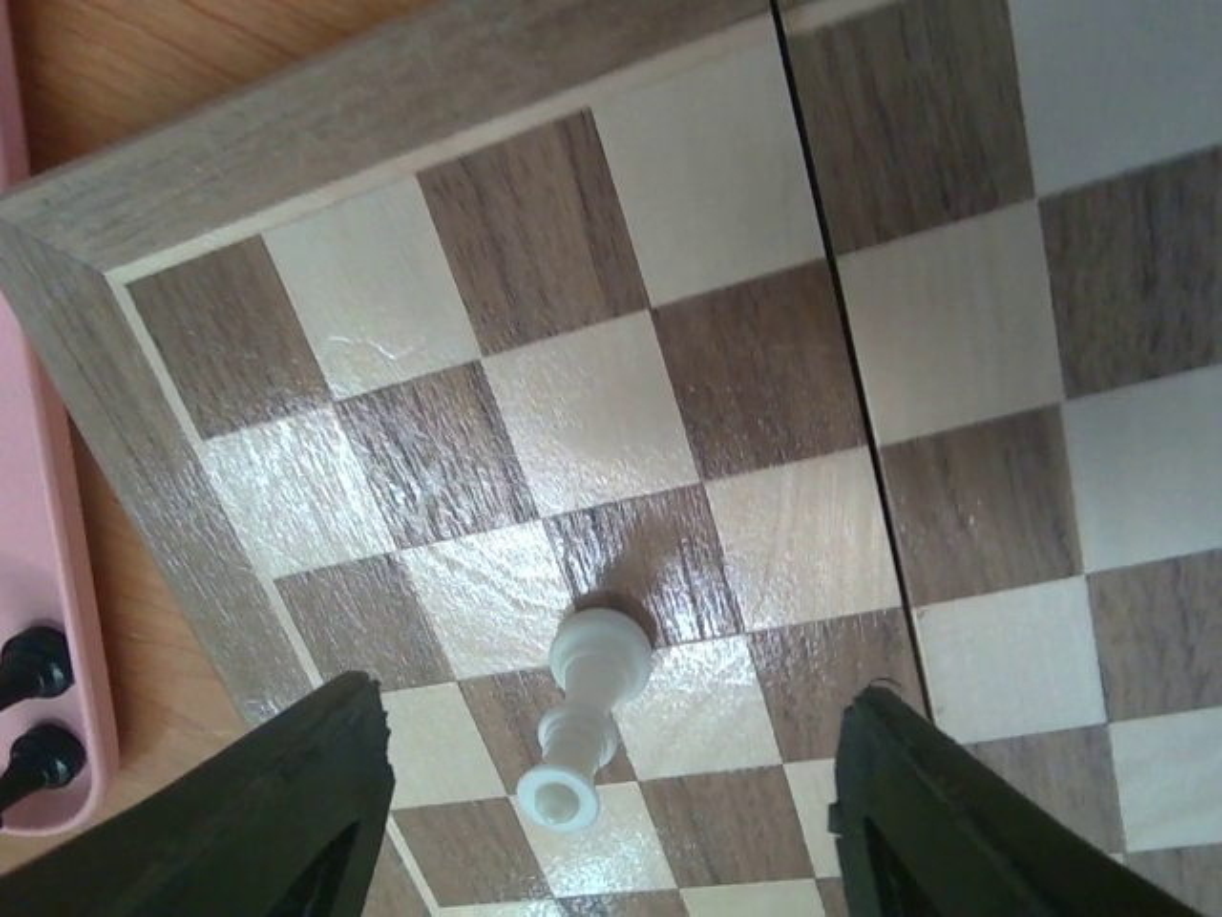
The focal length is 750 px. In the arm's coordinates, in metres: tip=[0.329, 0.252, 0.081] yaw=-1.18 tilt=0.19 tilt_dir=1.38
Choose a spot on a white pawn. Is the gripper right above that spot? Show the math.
White pawn: at (600, 658)
Where the gripper would land: (658, 566)
Offset right in the image: about -0.009 m
Offset up in the image: about -0.015 m
Image right, in the arm's axes = (cos(yaw), sin(yaw)) = (cos(-1.18), sin(-1.18)) = (0.381, -0.925)
Image up, in the arm's axes = (-sin(yaw), cos(yaw)) = (0.925, 0.381)
Move = offset right * image right + offset up * image up = -0.009 * (0.381, -0.925) + (-0.015) * (0.925, 0.381) = (-0.017, 0.003) m
Target = tip + move = (0.329, 0.252) + (-0.017, 0.003) = (0.312, 0.255) m
Distance to move = sqrt((-0.017)^2 + 0.003^2) = 0.017 m
Lined up (within 0.02 m)? 0.017 < 0.02, so yes
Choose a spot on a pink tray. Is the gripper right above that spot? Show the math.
Pink tray: at (44, 562)
Where the gripper would land: (658, 566)
Offset right in the image: about -0.158 m
Offset up in the image: about -0.025 m
Image right, in the arm's axes = (cos(yaw), sin(yaw)) = (cos(-1.18), sin(-1.18)) = (0.381, -0.925)
Image up, in the arm's axes = (-sin(yaw), cos(yaw)) = (0.925, 0.381)
Move = offset right * image right + offset up * image up = -0.158 * (0.381, -0.925) + (-0.025) * (0.925, 0.381) = (-0.083, 0.137) m
Target = tip + move = (0.329, 0.252) + (-0.083, 0.137) = (0.246, 0.389) m
Distance to move = sqrt((-0.083)^2 + 0.137^2) = 0.160 m
Lined up (within 0.02 m)? 0.160 >= 0.02, so no
